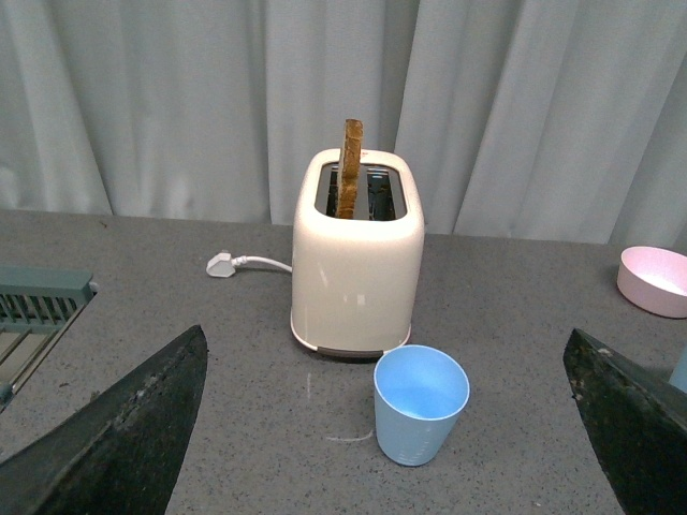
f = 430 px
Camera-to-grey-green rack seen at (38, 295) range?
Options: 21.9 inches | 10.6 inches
21.9 inches
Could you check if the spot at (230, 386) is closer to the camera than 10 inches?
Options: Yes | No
No
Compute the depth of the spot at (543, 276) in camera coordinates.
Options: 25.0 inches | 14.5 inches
25.0 inches
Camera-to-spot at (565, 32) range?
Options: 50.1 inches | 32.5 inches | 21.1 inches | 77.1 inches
21.1 inches
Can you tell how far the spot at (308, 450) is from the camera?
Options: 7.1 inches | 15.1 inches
15.1 inches
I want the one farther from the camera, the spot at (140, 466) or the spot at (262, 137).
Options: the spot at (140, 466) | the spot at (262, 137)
the spot at (262, 137)
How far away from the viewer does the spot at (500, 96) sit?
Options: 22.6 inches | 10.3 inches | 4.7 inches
22.6 inches
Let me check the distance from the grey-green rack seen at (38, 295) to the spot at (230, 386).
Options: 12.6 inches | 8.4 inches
12.6 inches
